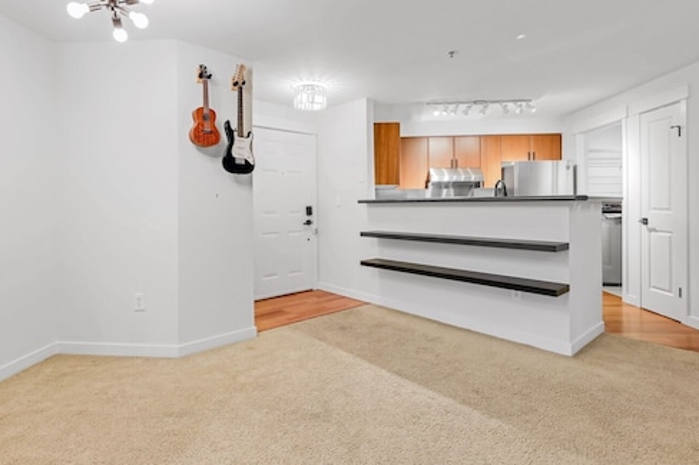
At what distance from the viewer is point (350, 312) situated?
13.5 feet

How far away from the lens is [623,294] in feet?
15.3

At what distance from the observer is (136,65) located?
275 cm

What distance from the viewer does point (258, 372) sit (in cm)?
268

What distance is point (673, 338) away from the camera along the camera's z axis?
135 inches

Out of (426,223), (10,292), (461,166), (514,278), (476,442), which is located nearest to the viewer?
(476,442)

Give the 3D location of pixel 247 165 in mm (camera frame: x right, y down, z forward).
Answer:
(-839, -555, 3075)

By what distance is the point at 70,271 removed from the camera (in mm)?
2892

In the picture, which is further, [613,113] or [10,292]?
[613,113]

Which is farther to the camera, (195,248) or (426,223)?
(426,223)

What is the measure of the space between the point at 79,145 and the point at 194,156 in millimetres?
863

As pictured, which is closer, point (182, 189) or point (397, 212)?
point (182, 189)

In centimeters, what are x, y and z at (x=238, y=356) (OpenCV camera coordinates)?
(-84, 92, 294)

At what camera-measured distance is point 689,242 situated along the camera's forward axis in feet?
12.1

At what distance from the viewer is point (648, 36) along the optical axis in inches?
116

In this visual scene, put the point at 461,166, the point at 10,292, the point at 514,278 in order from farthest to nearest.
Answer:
the point at 461,166, the point at 514,278, the point at 10,292

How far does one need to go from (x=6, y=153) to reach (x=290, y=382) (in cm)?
241

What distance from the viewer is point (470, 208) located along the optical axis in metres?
3.59

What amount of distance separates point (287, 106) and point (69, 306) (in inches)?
121

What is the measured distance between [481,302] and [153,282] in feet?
8.88

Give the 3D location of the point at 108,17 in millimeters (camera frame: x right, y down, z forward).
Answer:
(-1595, -1420, 2374)

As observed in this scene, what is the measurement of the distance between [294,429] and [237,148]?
2.02 meters

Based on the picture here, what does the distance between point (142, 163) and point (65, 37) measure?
42.5 inches
